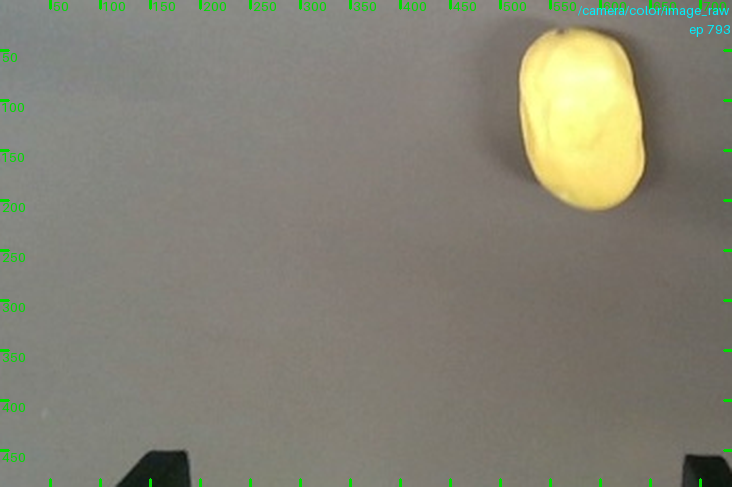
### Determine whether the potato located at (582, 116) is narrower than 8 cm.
Yes.

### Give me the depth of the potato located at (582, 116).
35.4 cm.

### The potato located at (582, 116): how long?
8.4 cm.

